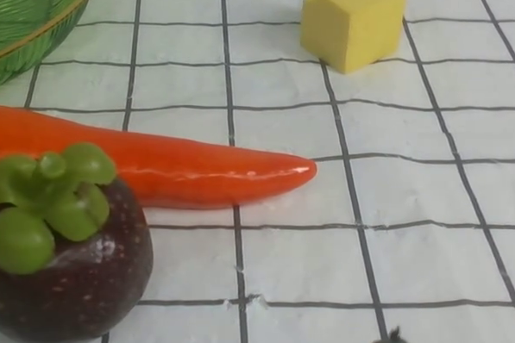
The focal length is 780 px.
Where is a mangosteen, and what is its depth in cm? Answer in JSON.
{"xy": [56, 236], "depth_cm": 24.7}
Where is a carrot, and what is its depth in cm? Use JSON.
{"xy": [183, 171], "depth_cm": 31.8}
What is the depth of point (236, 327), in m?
0.29
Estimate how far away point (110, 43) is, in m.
0.43
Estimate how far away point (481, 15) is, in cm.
44.3
